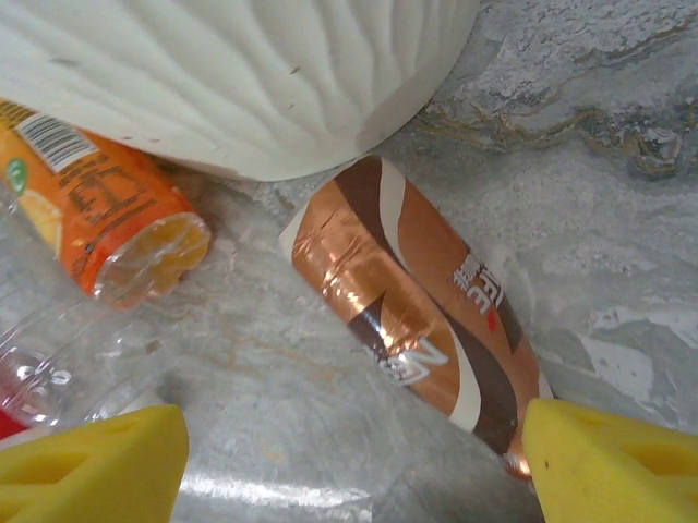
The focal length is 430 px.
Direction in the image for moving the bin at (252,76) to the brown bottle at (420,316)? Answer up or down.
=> down
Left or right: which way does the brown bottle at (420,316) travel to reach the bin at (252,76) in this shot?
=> left
